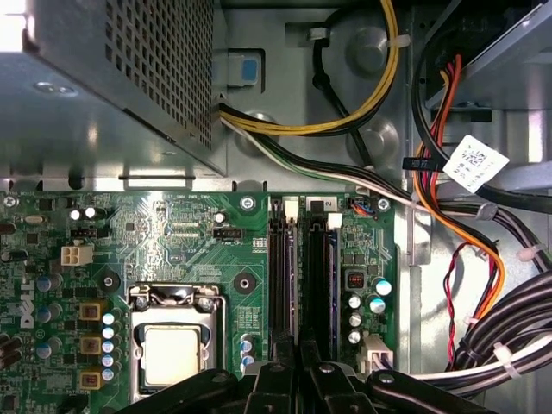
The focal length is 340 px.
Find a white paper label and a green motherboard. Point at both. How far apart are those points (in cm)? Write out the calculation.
White paper label: at (474, 163), depth ≈ 10.2 cm
Green motherboard: at (87, 258), depth ≈ 18.2 cm
Difference across the image ≈ 16.5 cm
Depth difference = 18.2 - 10.2 = 8.0 cm
Distance = √(difference across the image² + depth difference²) = √(16.5² + 8.0²) = 18.3 cm
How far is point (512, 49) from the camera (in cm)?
12.1
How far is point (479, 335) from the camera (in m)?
0.13
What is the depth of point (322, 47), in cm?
19.4
